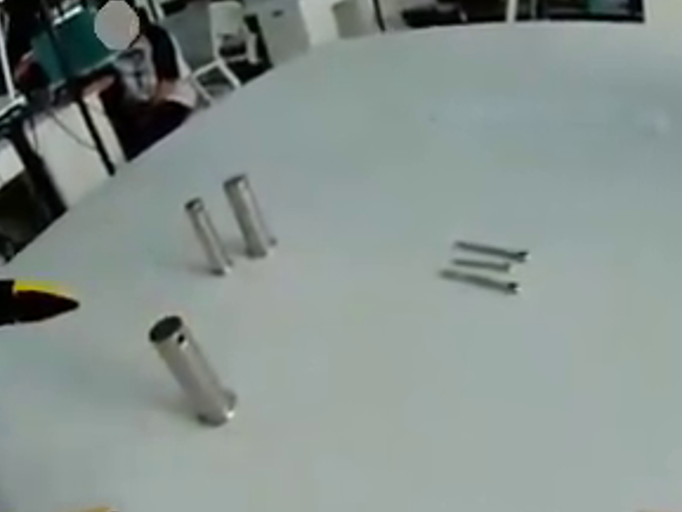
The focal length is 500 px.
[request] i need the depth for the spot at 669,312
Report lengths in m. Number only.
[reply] 0.237
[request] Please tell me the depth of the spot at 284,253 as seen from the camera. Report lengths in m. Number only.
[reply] 0.389
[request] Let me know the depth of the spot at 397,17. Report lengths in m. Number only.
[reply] 4.133
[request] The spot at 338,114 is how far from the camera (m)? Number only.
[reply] 0.647
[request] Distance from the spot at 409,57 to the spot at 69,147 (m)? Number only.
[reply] 1.804
